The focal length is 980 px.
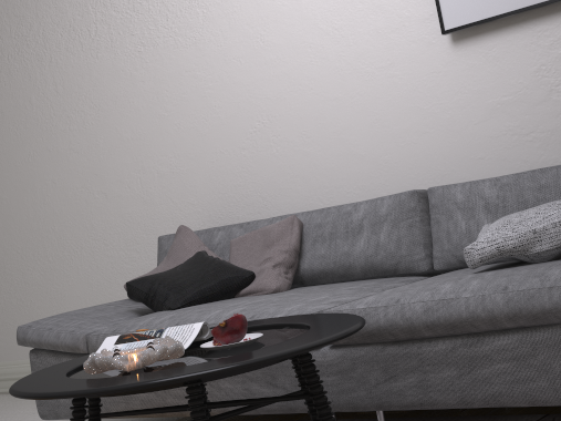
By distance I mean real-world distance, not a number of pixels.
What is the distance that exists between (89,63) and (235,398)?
2.55m

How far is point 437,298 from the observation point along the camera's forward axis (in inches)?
114

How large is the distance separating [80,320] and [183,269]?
47 cm

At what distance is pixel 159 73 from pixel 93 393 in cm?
302

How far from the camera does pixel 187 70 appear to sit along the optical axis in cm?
487

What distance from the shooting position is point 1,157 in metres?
5.80

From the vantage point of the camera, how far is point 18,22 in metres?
5.60

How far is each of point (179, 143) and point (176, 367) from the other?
270 centimetres

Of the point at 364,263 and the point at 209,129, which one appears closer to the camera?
the point at 364,263

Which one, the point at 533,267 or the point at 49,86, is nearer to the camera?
the point at 533,267

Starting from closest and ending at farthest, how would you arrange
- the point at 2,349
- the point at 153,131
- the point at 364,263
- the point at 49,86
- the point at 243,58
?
1. the point at 364,263
2. the point at 243,58
3. the point at 153,131
4. the point at 49,86
5. the point at 2,349

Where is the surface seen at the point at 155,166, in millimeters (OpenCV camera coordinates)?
(-650, -227, 5066)

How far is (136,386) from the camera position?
2.16 metres

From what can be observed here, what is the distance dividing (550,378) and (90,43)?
3.39 metres

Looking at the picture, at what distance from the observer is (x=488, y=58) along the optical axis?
3932 millimetres

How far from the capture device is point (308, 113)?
14.7ft

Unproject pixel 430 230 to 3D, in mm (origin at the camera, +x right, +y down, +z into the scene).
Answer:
(581, 77, 3820)

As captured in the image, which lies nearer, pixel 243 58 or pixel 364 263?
pixel 364 263

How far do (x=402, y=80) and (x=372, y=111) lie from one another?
198 millimetres

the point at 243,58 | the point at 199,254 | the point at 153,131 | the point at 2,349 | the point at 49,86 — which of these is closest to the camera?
the point at 199,254

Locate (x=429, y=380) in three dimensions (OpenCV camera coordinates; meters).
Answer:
(0.44, 0.50, 2.93)

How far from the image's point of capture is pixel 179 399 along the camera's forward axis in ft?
11.6

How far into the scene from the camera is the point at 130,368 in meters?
2.37
